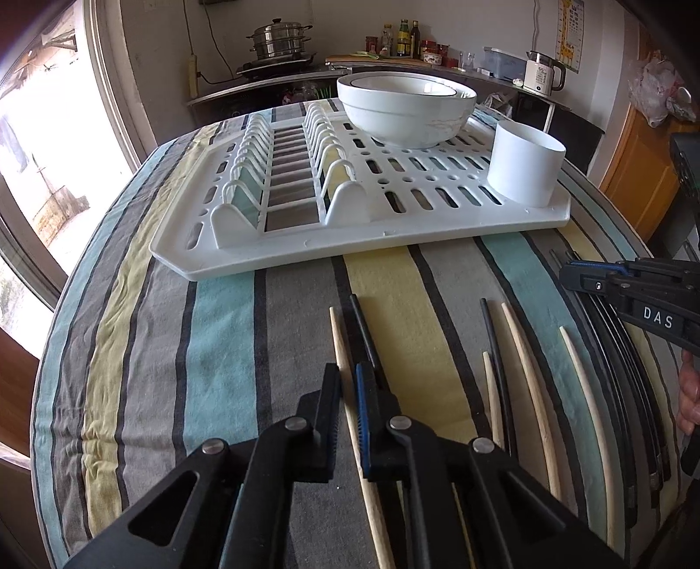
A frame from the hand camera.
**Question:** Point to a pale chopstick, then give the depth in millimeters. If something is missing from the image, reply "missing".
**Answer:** [339, 336], 139 millimeters

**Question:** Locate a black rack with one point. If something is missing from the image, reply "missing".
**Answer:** missing

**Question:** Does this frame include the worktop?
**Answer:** yep

